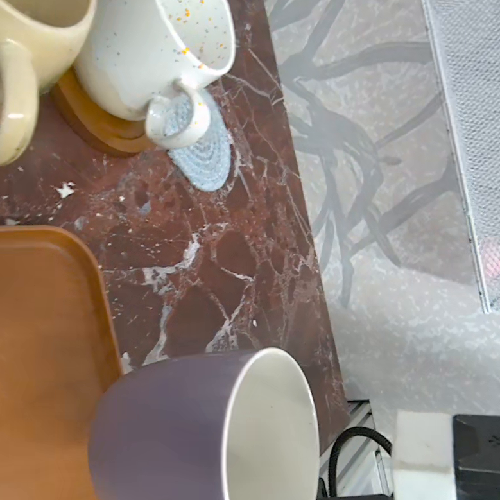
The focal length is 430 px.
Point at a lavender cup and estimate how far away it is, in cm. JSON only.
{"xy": [204, 429], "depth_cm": 16.9}
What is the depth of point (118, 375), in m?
0.305
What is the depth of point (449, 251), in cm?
60.0
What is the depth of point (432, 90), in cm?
58.6
